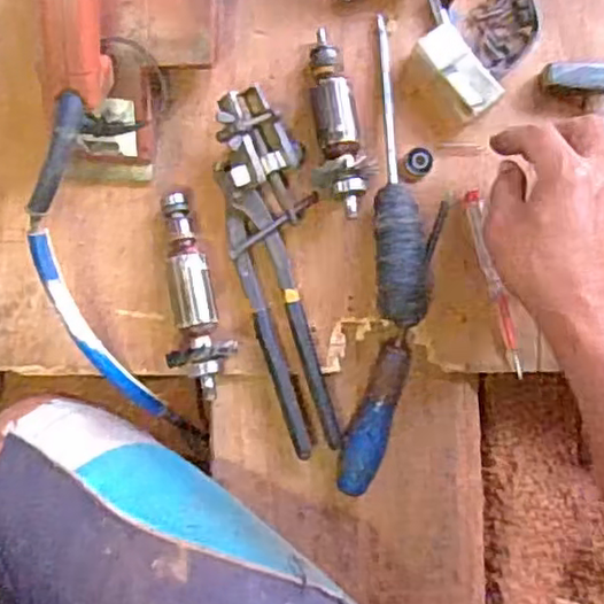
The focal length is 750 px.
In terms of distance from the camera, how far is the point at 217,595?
46.5cm

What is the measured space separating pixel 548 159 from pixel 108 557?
367mm

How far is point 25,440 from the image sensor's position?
513 millimetres

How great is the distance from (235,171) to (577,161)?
8.78 inches

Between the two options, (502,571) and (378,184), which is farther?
(502,571)

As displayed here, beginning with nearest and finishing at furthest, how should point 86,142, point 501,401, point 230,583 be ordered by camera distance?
point 230,583 < point 86,142 < point 501,401

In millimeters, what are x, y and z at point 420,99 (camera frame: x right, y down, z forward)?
(91, -156, 570)

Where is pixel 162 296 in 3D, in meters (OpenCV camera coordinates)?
(-0.105, -0.004, 0.565)

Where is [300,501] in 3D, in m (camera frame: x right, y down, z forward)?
(-0.002, 0.145, 0.568)

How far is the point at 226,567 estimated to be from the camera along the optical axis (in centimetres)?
47.5

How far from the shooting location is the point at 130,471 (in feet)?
1.681

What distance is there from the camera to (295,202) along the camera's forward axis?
21.77 inches

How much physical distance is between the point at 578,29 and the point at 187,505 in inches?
17.92

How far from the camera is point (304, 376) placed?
22.09 inches

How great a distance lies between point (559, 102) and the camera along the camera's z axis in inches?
22.11

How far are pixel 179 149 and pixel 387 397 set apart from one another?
24.1 centimetres

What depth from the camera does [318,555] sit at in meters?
0.564

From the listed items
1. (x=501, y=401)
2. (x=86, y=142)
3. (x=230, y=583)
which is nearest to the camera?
(x=230, y=583)

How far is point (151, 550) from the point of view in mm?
473

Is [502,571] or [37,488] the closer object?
[37,488]

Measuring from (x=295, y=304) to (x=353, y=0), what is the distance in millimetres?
239

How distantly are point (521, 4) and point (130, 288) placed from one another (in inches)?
14.27
